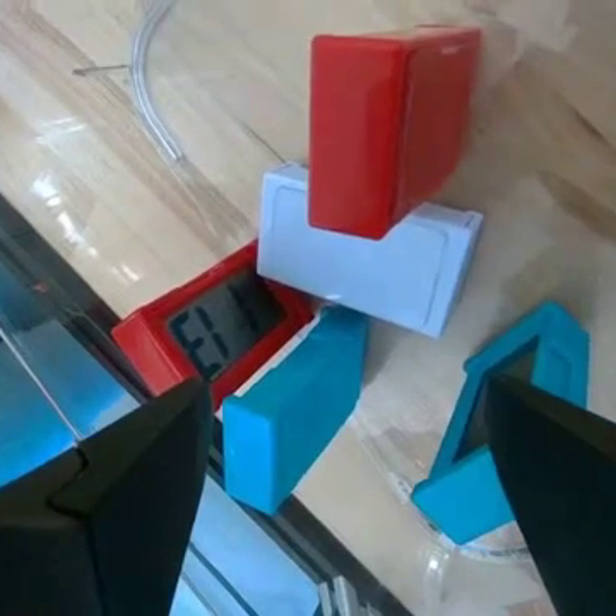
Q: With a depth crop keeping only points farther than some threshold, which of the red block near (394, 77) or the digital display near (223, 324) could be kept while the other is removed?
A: The digital display
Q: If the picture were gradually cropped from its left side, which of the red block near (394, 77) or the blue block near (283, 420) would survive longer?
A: The red block
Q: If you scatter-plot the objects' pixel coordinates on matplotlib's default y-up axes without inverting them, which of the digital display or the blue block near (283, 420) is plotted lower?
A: The digital display
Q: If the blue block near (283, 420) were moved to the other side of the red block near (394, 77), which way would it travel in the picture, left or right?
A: Right
